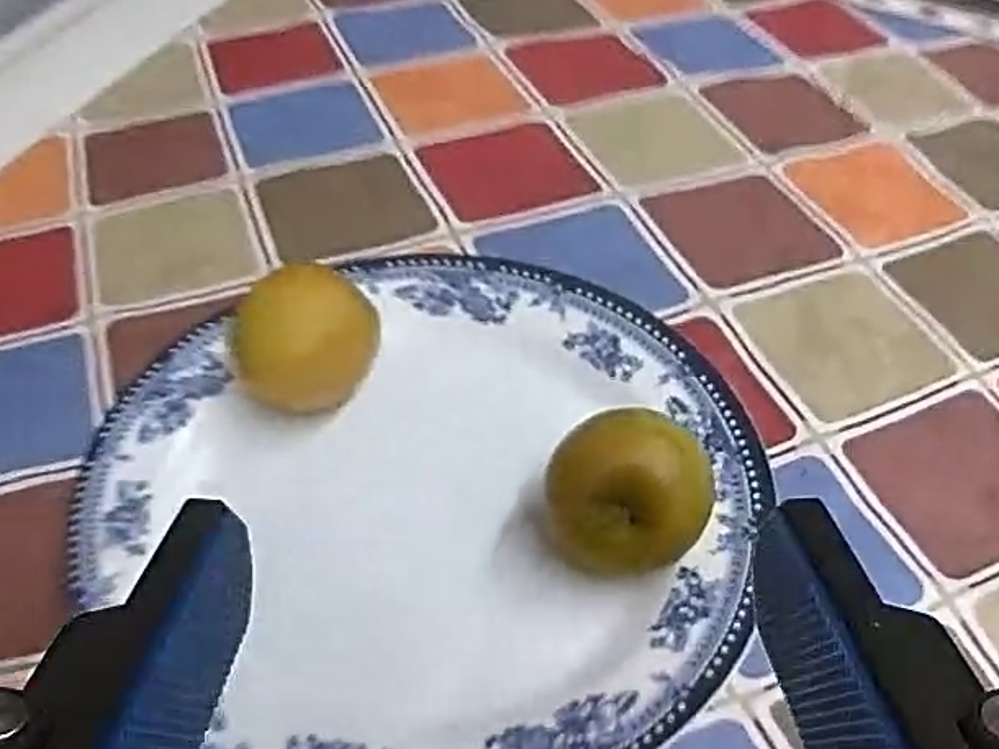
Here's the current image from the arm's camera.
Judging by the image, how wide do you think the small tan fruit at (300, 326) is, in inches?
1.9 in
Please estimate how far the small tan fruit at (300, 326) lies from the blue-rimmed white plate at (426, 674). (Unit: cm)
11.4 cm
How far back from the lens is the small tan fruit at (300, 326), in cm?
31.3 cm
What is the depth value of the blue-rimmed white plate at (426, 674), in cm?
26.1 cm
